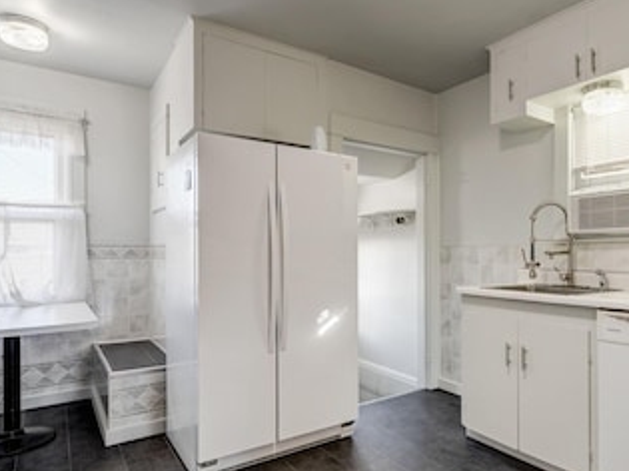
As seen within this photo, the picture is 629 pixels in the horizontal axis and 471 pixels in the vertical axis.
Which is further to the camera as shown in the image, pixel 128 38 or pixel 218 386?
pixel 128 38

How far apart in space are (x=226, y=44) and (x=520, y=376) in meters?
2.61

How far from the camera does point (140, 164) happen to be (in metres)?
4.28

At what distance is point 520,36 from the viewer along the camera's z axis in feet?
8.43

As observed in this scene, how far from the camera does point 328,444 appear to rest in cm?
277

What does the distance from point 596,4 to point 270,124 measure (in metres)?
2.04

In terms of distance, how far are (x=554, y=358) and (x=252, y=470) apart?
1734 mm

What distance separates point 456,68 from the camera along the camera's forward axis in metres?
3.21

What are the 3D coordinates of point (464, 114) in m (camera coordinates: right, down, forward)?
(1.26, -0.98, 3.46)

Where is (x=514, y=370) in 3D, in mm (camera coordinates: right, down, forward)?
(1112, 744, 2228)

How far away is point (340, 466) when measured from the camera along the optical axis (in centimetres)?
246

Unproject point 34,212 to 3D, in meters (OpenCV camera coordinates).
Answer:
(-1.93, -0.16, 3.90)

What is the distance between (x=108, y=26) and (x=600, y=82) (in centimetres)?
297

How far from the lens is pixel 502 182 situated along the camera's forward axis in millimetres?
3092

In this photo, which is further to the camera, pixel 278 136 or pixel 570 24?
pixel 278 136

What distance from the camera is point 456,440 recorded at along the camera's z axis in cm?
260

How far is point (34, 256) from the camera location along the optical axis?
3884mm

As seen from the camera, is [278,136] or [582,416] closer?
[582,416]

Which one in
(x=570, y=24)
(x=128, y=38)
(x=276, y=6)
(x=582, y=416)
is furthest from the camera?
(x=128, y=38)

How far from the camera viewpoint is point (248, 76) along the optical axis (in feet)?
9.84

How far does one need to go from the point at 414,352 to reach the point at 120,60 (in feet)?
10.4

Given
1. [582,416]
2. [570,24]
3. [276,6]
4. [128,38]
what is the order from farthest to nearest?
[128,38], [276,6], [570,24], [582,416]

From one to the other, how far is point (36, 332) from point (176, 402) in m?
0.82
